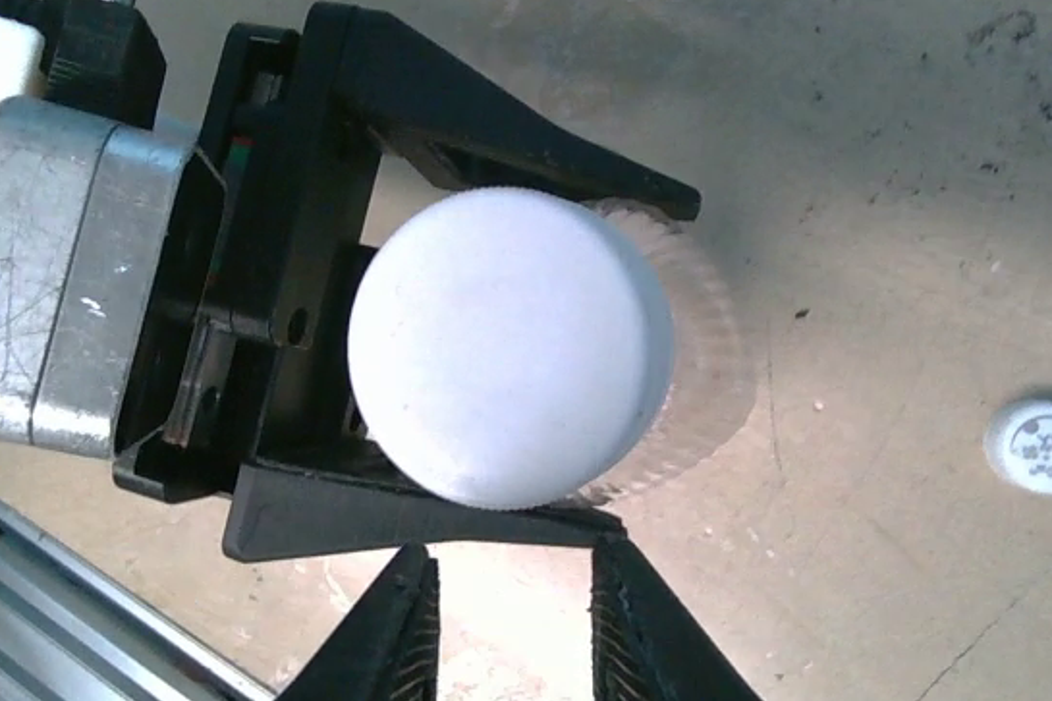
The estimated width of the white cap seen at <514, 335> is 0.038 metres.
